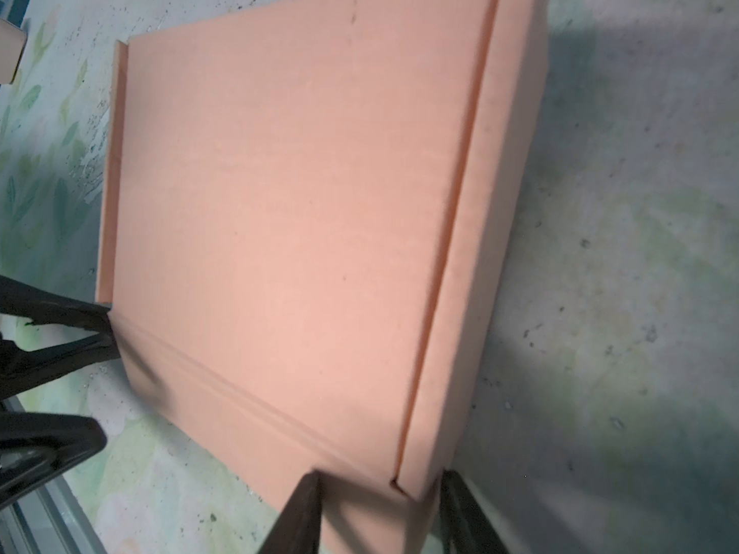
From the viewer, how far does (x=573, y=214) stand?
0.106 metres

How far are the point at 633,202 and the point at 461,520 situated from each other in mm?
94

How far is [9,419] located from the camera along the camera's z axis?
10.9 centimetres

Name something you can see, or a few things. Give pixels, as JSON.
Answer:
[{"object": "side wall", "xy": [486, 238]}]

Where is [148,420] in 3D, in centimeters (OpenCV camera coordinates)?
(-12.2, 7.5, 18.9)

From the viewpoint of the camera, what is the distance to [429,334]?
3.03 inches

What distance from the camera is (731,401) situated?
0.081m

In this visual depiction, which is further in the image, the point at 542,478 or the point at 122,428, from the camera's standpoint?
the point at 122,428

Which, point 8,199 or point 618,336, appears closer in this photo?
point 618,336

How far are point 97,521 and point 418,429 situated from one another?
8.96 inches

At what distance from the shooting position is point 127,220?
0.497 feet

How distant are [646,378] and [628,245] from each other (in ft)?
0.114

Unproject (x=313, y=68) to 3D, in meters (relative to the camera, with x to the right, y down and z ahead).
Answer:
(-0.015, -0.053, 0.097)

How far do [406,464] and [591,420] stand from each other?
0.182 feet

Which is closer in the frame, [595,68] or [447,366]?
[447,366]

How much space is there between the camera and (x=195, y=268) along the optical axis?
0.412 ft

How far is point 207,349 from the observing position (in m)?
0.121

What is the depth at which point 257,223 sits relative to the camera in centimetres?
10.7
